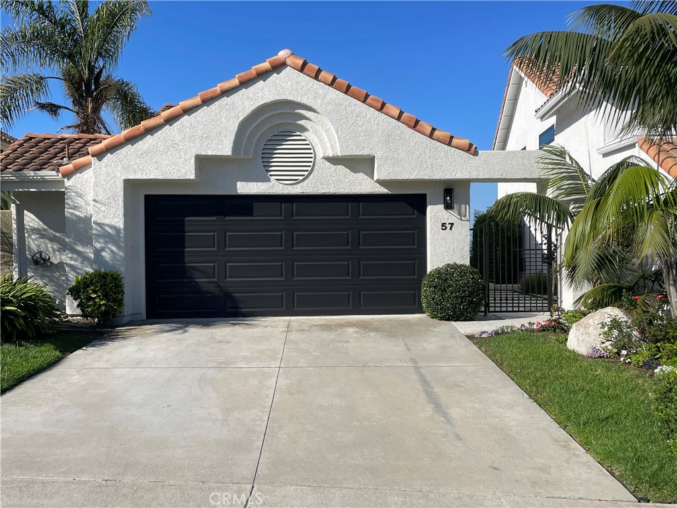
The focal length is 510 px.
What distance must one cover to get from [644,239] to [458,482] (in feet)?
13.2

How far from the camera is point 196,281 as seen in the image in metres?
10.1

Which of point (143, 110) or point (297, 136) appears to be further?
point (143, 110)

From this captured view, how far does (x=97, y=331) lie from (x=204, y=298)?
205cm

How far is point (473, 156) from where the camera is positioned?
32.0ft

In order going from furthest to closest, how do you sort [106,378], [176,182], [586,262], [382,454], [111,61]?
1. [111,61]
2. [176,182]
3. [586,262]
4. [106,378]
5. [382,454]

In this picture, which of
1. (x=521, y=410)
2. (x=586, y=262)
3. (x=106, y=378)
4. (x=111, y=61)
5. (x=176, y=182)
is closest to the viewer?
(x=521, y=410)

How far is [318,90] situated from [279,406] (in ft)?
20.9

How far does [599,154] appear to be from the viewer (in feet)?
34.0

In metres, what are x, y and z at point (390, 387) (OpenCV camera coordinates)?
(0.59, 1.53, 5.77)

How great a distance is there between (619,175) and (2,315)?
8738mm

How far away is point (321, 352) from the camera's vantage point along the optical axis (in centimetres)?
733

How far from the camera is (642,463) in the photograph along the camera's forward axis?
12.5ft

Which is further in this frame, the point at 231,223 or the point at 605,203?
the point at 231,223

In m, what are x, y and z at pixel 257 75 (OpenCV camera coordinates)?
(-1.51, -3.33, 9.44)

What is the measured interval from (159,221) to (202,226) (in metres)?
0.87

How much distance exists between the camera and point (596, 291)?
26.6 ft

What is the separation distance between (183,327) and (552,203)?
7146 mm

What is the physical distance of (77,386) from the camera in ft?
19.2

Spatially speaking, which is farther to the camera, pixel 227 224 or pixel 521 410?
pixel 227 224

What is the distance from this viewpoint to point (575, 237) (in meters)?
6.58

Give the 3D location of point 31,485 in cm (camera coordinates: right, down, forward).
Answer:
(-219, 164, 360)

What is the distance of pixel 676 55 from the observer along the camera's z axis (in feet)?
19.3
